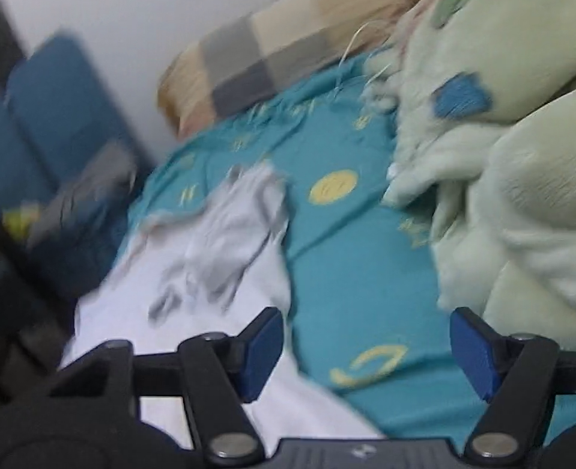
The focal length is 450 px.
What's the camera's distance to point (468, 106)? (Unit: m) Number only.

0.311

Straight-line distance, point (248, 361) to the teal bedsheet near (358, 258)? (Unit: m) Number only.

0.391

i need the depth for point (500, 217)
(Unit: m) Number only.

0.242

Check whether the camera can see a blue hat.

No.

